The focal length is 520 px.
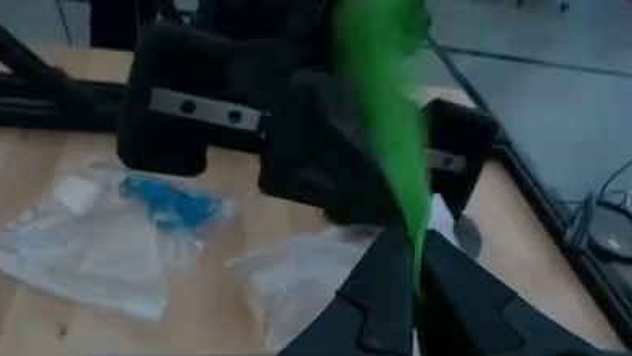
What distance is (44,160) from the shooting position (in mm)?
515

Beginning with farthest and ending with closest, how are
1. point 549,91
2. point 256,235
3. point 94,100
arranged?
point 549,91, point 94,100, point 256,235

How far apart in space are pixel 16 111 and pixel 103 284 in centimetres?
23.2

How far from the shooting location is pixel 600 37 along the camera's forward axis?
360.1 cm

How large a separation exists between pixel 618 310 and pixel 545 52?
3043 millimetres

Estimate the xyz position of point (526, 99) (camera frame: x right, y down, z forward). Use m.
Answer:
(1.072, -0.400, 2.573)

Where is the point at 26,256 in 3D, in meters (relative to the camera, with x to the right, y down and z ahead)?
(-0.224, 0.061, 0.425)

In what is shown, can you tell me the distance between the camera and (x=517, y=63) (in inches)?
114.67

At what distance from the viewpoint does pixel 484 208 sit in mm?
598

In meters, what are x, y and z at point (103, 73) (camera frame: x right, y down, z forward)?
(-0.253, -0.126, 0.645)

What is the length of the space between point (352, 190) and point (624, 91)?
10.837ft

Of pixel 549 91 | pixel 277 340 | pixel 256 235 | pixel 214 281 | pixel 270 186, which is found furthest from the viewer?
pixel 549 91

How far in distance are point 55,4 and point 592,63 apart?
3.01 m

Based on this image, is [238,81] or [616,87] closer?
[238,81]

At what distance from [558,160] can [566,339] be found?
2.33m

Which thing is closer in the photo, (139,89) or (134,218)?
(139,89)

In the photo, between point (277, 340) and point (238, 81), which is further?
point (277, 340)

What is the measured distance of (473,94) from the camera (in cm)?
250.4

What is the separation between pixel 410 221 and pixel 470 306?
36 mm

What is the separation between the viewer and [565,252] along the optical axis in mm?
553

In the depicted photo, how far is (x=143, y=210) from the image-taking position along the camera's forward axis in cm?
48.3

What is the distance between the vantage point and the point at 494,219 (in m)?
0.58

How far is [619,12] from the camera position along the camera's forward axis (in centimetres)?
421.4
